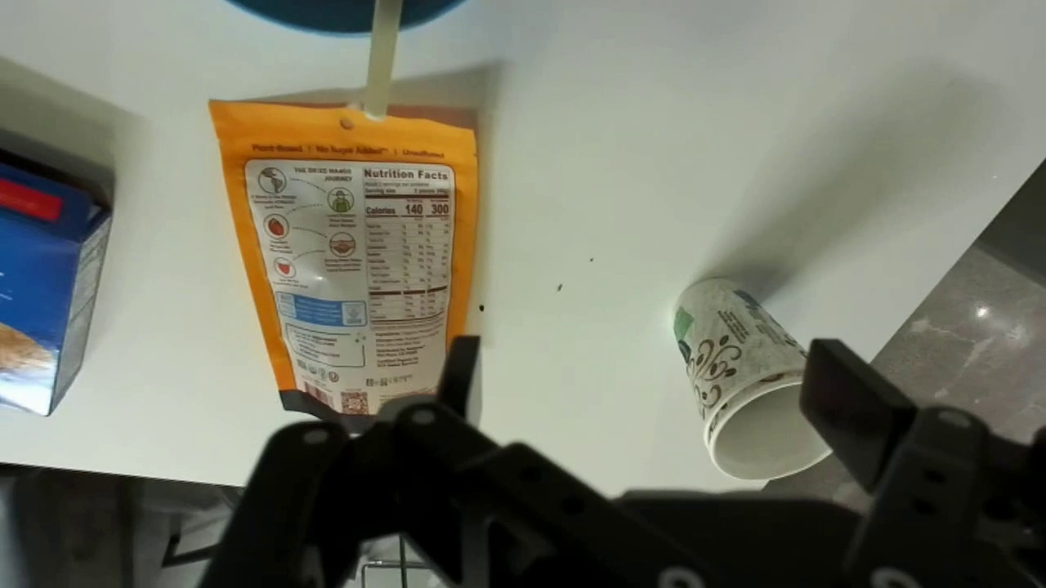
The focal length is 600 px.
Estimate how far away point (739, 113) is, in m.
0.362
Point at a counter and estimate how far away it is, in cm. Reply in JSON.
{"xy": [571, 188], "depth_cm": 37.8}
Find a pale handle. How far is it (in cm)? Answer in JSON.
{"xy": [382, 69], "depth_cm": 24.5}
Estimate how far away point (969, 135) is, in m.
0.390
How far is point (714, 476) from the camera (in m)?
0.566
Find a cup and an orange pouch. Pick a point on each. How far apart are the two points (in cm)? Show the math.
Cup: at (727, 352), depth: about 36.4 cm
Orange pouch: at (359, 269), depth: about 35.7 cm
Gap in the image plane: about 22.7 cm
Depth gap = 36.4 - 35.7 = 0.7 cm
Total distance = sqrt(gap in the image plane^2 + depth gap^2) = sqrt(22.7^2 + 0.7^2) = 22.7 cm
